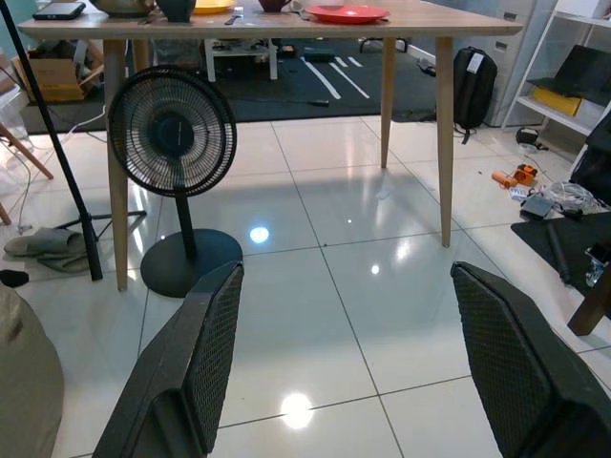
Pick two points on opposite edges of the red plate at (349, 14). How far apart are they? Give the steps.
True size: about 18.0 cm
Opposite edges: (310, 14), (389, 14)
Size in the image = 389 - 310 = 79 px
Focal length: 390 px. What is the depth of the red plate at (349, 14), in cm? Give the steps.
Distance = focal length * true size / size in the image = 390 * 18.0 / 79 = 88.9 cm
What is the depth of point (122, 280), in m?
1.09
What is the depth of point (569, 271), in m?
1.20
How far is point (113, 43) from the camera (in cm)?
83.2
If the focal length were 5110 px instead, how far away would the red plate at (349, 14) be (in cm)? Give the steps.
Distance = focal length * true size / size in the image = 5110 * 18.0 / 79 = 1164.3 cm
